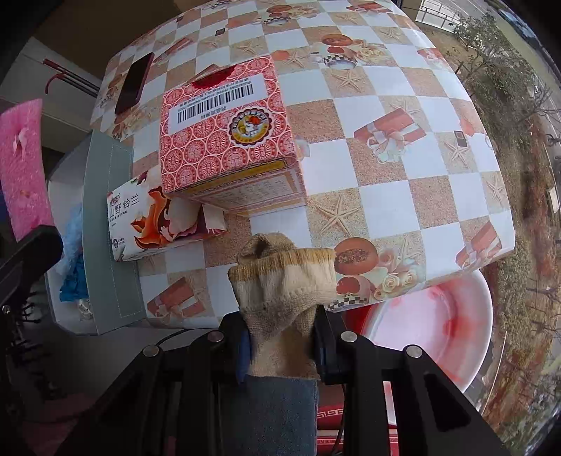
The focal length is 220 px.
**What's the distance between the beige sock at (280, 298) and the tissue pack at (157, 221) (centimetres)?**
18.0

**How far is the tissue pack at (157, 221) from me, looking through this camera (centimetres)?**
19.9

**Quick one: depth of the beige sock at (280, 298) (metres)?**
0.082

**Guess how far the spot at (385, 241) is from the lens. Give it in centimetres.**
22.5

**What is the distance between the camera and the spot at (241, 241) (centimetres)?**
25.1

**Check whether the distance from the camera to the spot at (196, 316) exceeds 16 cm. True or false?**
true

